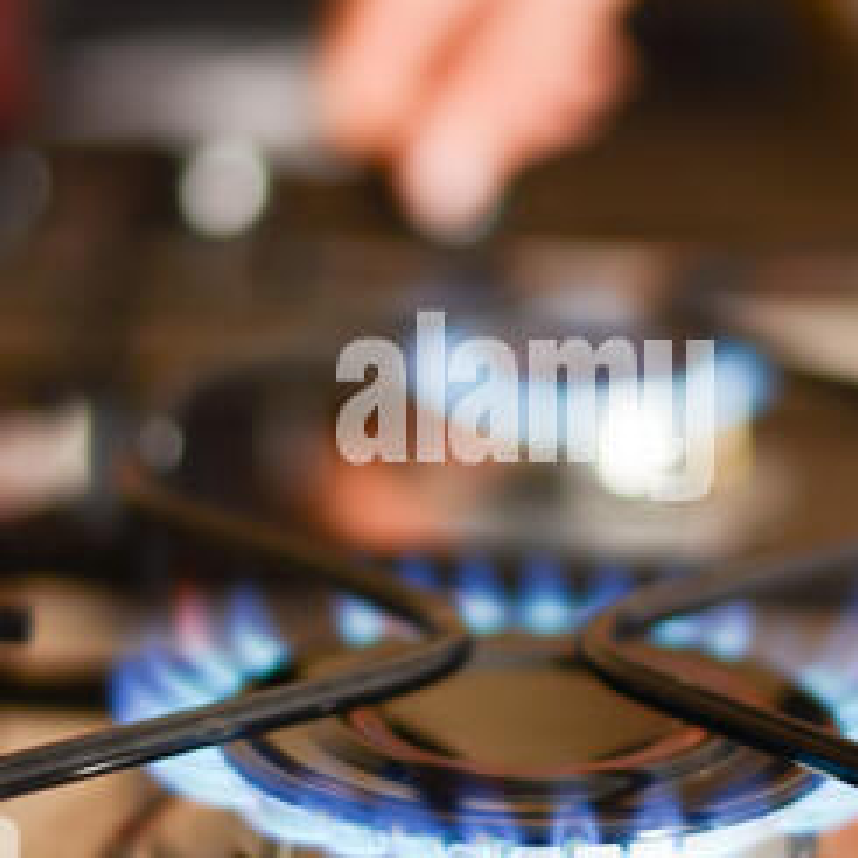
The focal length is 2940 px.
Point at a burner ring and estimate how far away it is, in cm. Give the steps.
Pixel: (523, 817)
Edges: (243, 817), (803, 838)
Apparent size = √((803 − 243)² + (838 − 817)²) = 560 px
True size ≈ 7.2 cm
Depth = focal length × true size / apparent size = 2940 × 7.2 / 560 = 37.8 cm
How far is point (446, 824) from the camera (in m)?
0.37
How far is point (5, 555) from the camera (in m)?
0.50
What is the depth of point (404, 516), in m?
0.52
